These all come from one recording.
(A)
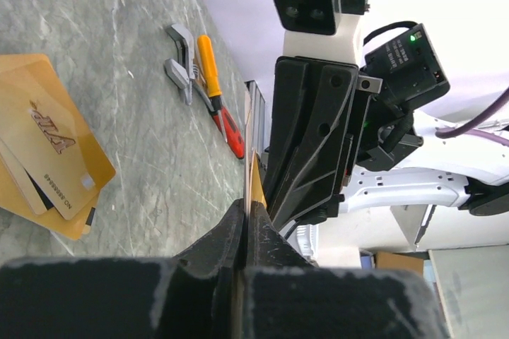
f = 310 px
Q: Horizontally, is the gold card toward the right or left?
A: Left
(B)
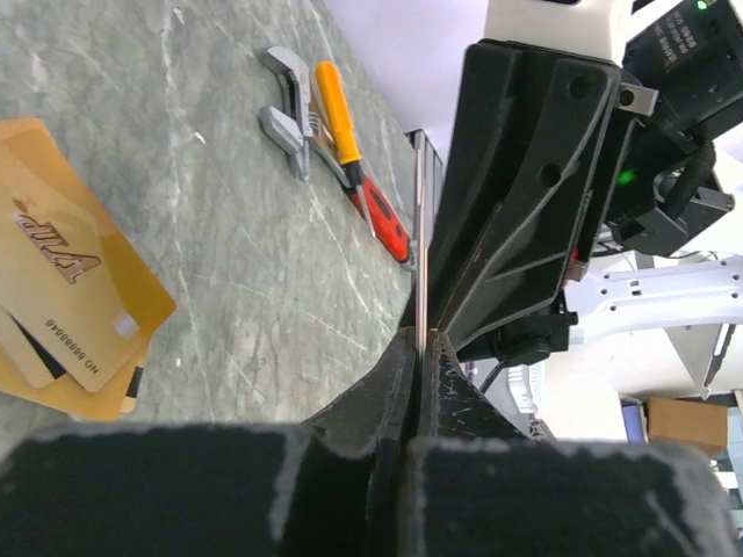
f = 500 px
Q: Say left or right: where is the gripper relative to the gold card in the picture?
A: Right
